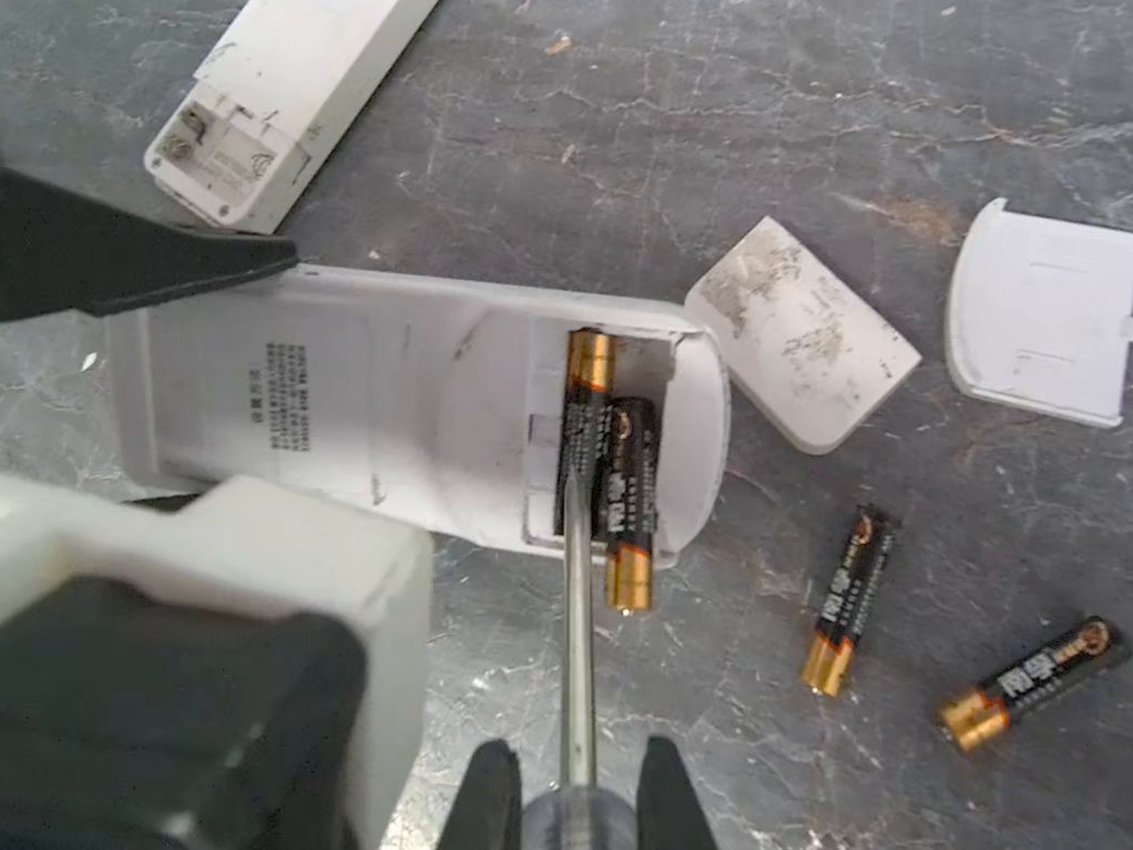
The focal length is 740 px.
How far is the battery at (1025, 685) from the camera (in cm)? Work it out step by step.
True size ≈ 4.2 cm
Edge pixels: (950, 731), (1119, 629)
Size in pixels = sqrt((1119 - 950)^2 + (731 - 629)^2) = 197 px
Distance = focal length * true size / size in pixels = 740 * 4.2 / 197 = 15.8 cm
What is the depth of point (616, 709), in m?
0.187
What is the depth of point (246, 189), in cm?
24.2
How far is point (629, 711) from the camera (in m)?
0.186
